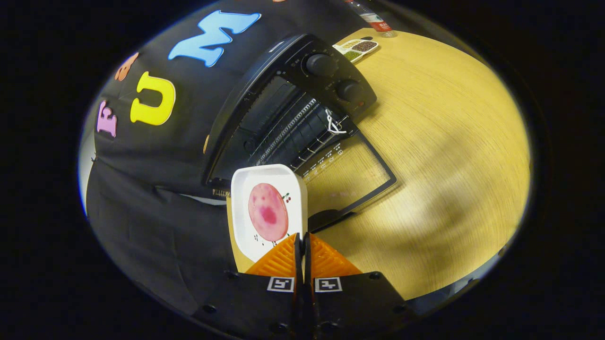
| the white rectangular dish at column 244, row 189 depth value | 21.7 centimetres |
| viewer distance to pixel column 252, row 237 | 20.3 centimetres |
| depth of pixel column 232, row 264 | 67.1 centimetres |
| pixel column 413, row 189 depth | 17.4 centimetres |
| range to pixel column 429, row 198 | 15.5 centimetres |
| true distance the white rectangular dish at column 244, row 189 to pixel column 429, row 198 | 26.2 centimetres |
